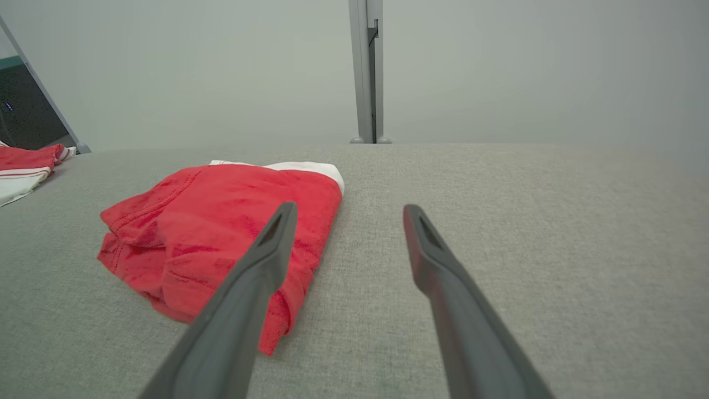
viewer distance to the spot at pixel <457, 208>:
258 millimetres
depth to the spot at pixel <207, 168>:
269 millimetres
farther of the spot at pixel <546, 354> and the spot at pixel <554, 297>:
the spot at pixel <554, 297>
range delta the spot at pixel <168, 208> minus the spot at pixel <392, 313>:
32 millimetres
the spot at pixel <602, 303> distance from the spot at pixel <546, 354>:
60 millimetres
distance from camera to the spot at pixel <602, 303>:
170 millimetres
